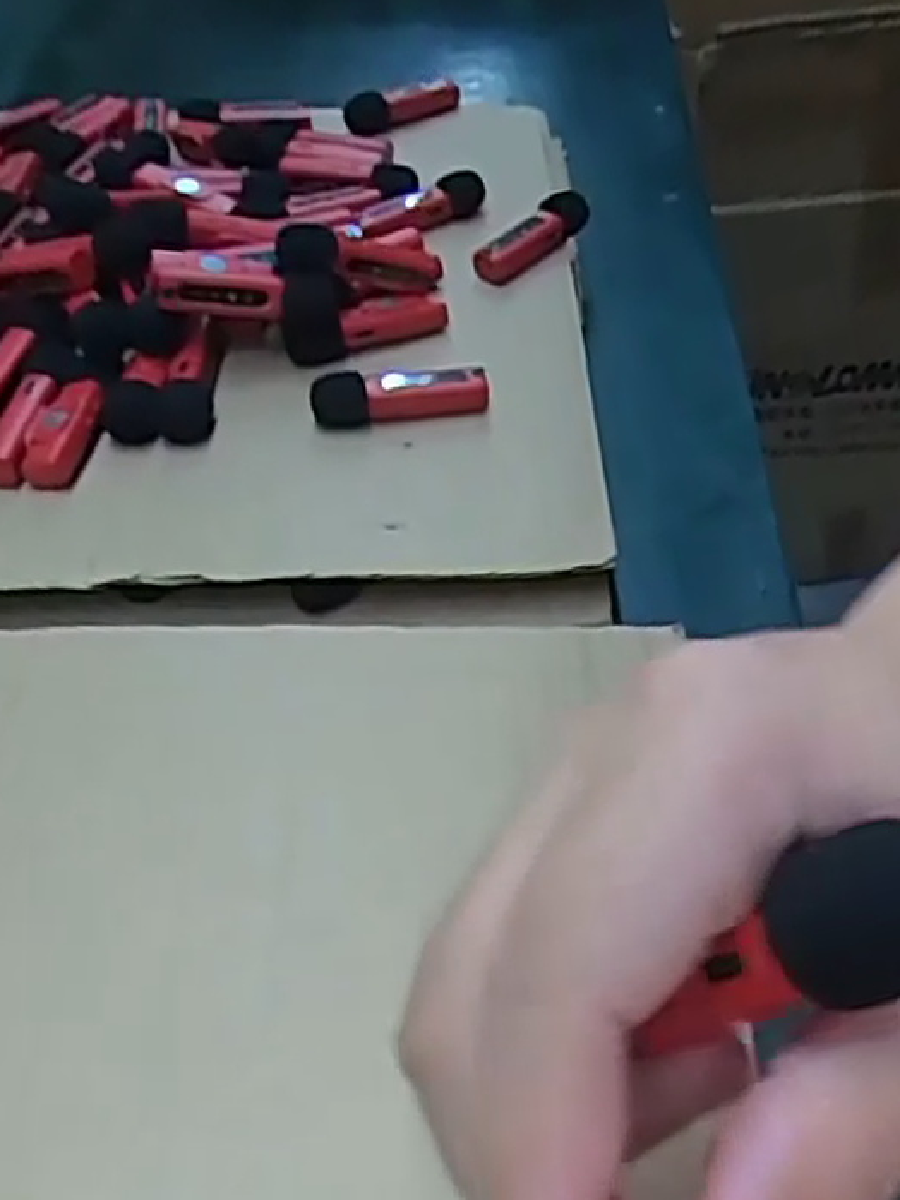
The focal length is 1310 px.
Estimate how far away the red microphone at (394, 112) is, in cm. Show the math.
Edges: (343, 117), (460, 100)
True size across the view: about 6.0 cm
Size in pixels = sqrt((460 - 343)^2 + (117 - 100)^2) = 118 px
Depth = focal length * true size / size in pixels = 1310 * 6.0 / 118 = 66.6 cm
